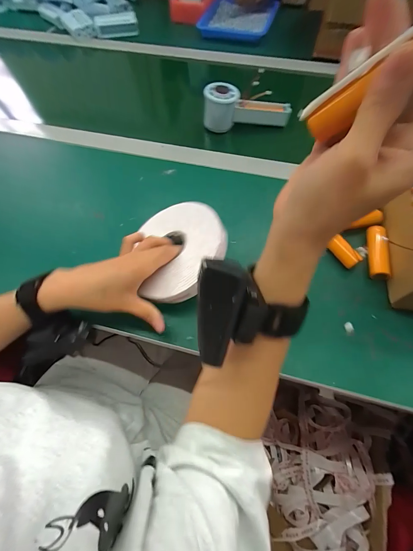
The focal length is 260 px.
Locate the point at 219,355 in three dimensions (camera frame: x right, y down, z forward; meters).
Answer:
(0.009, 0.053, 0.173)

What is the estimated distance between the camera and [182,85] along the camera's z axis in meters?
0.881

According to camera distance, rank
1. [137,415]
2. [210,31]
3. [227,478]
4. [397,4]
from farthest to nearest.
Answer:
[210,31]
[137,415]
[227,478]
[397,4]

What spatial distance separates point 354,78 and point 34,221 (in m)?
0.567

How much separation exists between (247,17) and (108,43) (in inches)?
14.27

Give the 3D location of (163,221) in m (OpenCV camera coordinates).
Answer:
(-0.056, -0.071, 0.341)

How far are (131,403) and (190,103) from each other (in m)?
1.024

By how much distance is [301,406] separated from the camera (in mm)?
657

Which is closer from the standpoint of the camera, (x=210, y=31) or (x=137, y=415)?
(x=137, y=415)

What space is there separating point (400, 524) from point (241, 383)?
2.528 feet

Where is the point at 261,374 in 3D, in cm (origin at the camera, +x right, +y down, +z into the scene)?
(4.2, 7.6, 20.1)

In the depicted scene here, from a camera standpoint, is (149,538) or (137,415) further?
(137,415)

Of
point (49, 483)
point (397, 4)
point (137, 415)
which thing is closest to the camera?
point (397, 4)

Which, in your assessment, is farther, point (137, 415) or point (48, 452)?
point (137, 415)

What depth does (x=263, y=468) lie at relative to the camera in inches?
8.30

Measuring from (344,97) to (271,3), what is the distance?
81.0cm

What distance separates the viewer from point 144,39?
0.654 meters

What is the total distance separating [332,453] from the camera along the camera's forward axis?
1.898 ft

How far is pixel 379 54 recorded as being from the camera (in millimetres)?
128

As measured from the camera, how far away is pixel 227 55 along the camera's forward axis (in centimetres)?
61.2

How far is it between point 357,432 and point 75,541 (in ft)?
2.297

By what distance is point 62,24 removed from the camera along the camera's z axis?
0.671m

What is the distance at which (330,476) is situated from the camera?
58.6cm
